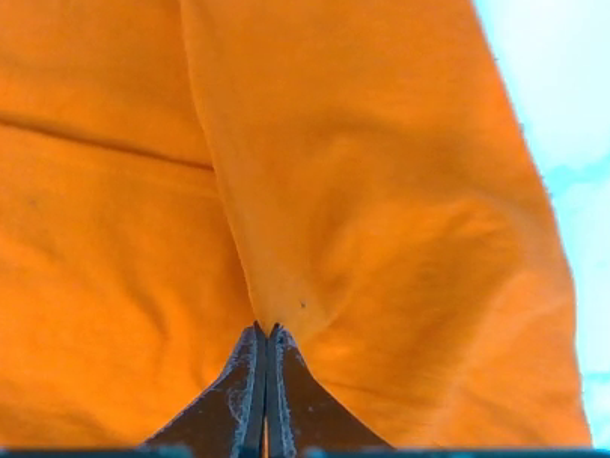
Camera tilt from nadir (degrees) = 21
